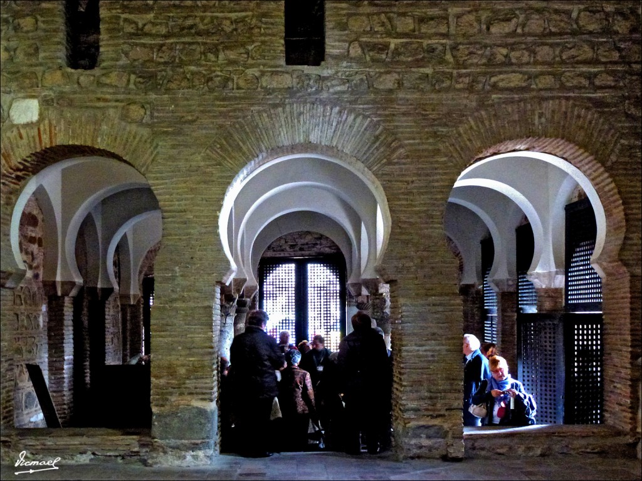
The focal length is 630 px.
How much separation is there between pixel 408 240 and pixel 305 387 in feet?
6.56

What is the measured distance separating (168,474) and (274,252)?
414 inches

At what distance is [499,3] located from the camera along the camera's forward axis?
6.27 metres

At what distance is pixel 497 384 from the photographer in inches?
262

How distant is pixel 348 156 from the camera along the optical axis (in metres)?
6.33

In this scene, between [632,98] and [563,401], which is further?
[563,401]

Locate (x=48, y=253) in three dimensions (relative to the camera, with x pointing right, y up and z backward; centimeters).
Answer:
(-381, -18, -879)

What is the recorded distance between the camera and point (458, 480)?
5355 mm

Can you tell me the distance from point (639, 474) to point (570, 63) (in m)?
3.91

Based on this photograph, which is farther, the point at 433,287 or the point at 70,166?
the point at 70,166

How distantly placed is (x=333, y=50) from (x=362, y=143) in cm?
98

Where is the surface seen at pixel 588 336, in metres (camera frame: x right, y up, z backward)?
(3.20, -1.15, -7.53)

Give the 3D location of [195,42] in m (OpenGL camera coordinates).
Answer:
(-1.24, 1.96, -6.20)

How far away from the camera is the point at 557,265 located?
28.1 feet

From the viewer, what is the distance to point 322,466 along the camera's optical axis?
584 centimetres

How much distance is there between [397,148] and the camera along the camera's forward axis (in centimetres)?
621

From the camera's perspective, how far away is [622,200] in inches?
241

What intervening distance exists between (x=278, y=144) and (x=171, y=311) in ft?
6.34

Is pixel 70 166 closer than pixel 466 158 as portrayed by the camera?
No

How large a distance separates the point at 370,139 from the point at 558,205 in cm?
377

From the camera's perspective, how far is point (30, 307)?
8508 mm
